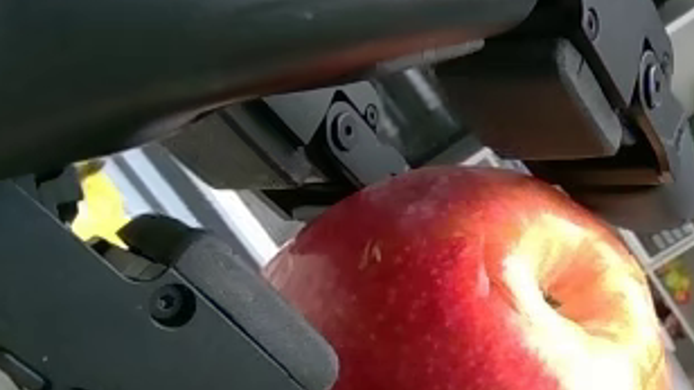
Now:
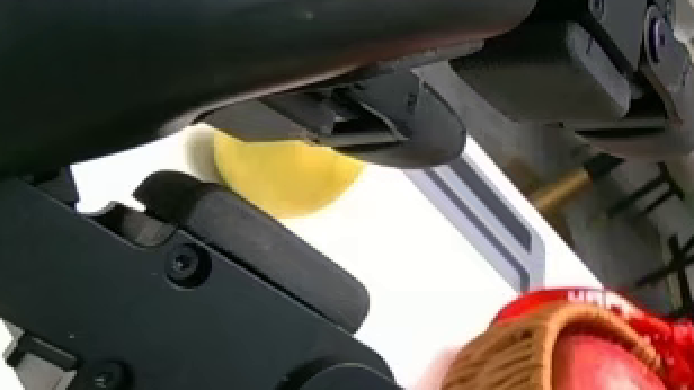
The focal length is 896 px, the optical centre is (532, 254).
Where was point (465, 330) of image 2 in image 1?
out of view
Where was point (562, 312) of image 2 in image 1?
out of view
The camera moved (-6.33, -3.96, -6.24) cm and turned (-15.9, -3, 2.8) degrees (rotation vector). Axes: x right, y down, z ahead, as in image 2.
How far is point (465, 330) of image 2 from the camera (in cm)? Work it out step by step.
In image 1: out of view, so can't triangulate
Depth ≈ 47.4 cm
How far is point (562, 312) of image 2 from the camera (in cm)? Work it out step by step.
In image 1: out of view, so can't triangulate
Depth ≈ 34.1 cm
